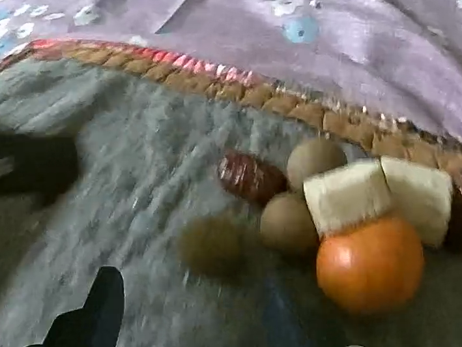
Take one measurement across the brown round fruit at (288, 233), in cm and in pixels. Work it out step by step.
Physical size ≈ 2.1 cm
Edge pixels: (276, 196), (295, 255)
Size in pixels = √((295 − 276)² + (255 − 196)²) = 62 px
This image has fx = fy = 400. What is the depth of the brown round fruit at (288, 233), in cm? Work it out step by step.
Depth = focal length × physical size ÷ size in pixels = 400 × 2.1 ÷ 62 = 13.5 cm
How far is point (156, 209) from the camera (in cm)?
16.4
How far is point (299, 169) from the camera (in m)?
0.140
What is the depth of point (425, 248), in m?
0.128
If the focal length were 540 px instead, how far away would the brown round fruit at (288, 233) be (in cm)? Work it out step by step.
Depth = focal length × physical size ÷ size in pixels = 540 × 2.1 ÷ 62 = 18.3 cm
